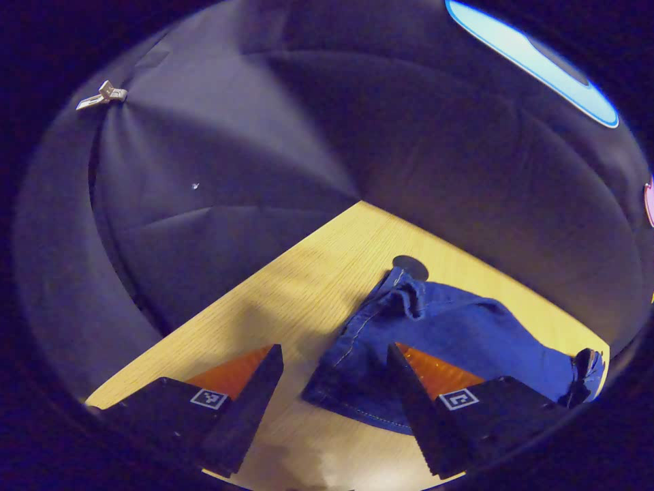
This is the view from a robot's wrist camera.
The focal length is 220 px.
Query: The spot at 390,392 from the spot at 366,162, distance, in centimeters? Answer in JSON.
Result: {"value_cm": 34.4}
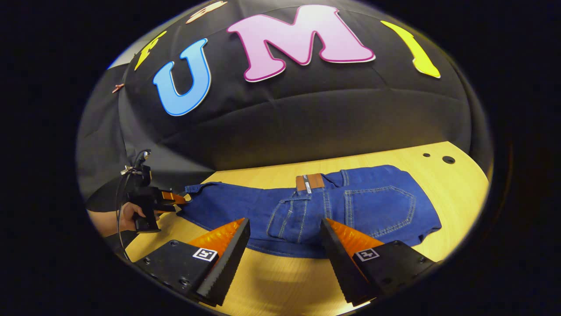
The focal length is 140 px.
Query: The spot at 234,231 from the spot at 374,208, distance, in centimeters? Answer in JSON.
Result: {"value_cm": 21.8}
